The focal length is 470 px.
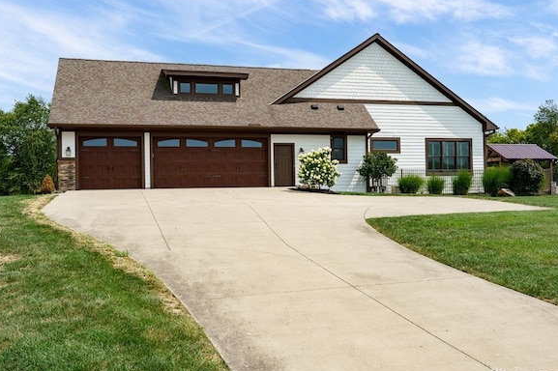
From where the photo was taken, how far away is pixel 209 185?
21398 millimetres

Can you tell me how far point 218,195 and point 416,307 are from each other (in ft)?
37.8

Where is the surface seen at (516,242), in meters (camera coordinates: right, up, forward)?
(4.46, -1.08, 8.83)

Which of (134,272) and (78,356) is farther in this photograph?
(134,272)

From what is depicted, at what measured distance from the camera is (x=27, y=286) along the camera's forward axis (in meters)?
5.94

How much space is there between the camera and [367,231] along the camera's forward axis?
10373mm

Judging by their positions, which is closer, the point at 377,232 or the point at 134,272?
the point at 134,272

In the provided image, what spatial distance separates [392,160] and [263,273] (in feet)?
57.7

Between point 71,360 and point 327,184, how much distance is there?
17.3 m

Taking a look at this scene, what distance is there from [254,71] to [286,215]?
17.0 m

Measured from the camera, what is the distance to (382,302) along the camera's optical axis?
5899mm

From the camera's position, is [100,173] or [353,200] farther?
[100,173]

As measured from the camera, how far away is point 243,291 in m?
6.24

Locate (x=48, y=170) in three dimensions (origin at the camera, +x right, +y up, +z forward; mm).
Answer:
(-26377, 1716, 54387)

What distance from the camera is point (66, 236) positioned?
8.96m

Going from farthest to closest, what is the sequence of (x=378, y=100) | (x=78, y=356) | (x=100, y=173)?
1. (x=378, y=100)
2. (x=100, y=173)
3. (x=78, y=356)

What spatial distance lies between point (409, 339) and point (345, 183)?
18.9 metres

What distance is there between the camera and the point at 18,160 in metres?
54.4

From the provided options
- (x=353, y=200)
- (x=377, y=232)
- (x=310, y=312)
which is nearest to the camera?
(x=310, y=312)

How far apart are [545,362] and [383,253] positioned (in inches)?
165

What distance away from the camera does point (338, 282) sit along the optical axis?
22.0 feet

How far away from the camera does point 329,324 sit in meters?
5.19

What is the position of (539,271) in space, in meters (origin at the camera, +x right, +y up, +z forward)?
(3.92, -1.31, 7.10)
